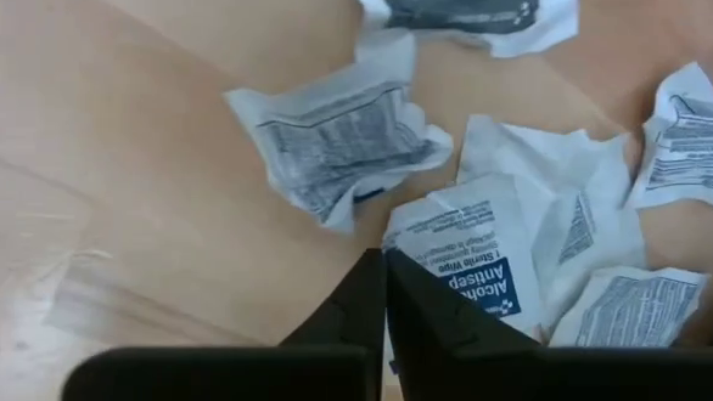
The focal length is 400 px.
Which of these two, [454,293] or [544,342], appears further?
[544,342]

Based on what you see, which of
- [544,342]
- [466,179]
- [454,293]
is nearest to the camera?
[454,293]

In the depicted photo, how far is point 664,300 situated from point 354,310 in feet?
0.385

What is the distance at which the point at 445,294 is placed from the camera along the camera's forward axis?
78mm

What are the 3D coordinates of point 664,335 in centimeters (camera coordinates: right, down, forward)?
(10.5, 4.6, 13.6)

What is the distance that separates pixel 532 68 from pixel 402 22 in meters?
0.034

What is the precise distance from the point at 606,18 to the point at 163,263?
0.122m

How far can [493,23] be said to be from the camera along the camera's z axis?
0.274ft

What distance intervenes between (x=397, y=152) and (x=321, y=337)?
4.8 centimetres

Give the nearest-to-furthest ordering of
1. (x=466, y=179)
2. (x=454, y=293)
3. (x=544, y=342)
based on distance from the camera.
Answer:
(x=454, y=293), (x=466, y=179), (x=544, y=342)

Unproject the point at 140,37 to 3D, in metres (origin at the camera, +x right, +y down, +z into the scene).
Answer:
(-0.044, -0.033, 0.079)

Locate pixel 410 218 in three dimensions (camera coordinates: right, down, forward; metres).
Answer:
(0.014, 0.005, 0.103)

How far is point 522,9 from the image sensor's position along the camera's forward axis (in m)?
0.083

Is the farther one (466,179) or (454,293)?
(466,179)

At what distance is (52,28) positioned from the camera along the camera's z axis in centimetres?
7.6

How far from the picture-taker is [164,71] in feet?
0.269

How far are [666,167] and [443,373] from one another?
0.092 metres

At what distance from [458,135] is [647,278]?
8.2 centimetres

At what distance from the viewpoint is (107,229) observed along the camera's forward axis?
0.095 meters

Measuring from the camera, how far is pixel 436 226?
0.103 meters

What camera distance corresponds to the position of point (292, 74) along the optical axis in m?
0.086

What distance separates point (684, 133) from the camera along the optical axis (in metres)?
0.105

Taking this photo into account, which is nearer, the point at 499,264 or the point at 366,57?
the point at 366,57
